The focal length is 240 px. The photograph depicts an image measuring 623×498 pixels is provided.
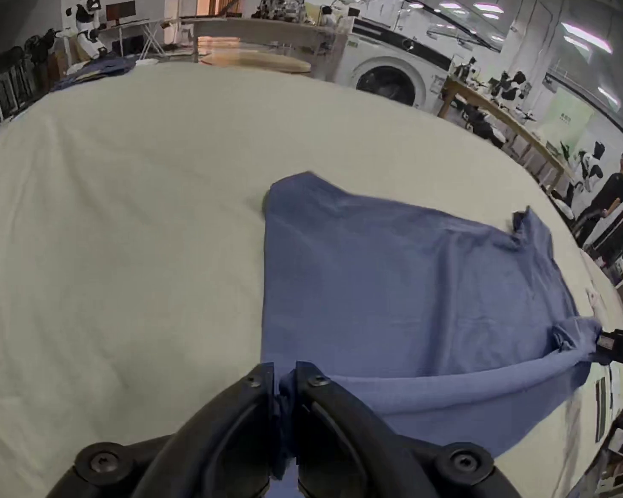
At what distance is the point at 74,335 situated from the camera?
0.118 m

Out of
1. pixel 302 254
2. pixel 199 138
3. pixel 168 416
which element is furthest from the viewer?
pixel 199 138

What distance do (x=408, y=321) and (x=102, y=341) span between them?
0.872 feet

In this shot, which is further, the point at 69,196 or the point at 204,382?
the point at 69,196

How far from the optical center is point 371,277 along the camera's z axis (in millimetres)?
233

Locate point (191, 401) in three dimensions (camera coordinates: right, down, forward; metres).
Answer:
(-0.079, 0.105, 0.130)

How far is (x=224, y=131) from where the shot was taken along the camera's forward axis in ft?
1.064

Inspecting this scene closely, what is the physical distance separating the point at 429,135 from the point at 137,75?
0.846 metres

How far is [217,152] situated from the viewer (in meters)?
0.286

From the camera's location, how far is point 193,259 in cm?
19.1

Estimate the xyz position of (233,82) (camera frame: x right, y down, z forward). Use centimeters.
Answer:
(-18.0, -42.1, 49.3)

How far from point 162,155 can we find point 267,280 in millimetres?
220

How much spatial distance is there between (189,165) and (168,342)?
209mm

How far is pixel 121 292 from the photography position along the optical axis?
15.3 cm

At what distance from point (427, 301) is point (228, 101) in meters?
0.472

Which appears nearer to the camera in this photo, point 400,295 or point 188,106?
point 400,295

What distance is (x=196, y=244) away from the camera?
19.9 centimetres

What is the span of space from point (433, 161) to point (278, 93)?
0.380m

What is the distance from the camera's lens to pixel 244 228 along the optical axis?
0.740ft

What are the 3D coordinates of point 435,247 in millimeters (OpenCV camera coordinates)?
(153, -3, 277)

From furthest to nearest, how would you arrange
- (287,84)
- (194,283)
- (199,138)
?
1. (287,84)
2. (199,138)
3. (194,283)

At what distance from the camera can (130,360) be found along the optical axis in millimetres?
128

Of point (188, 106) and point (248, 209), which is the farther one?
point (188, 106)
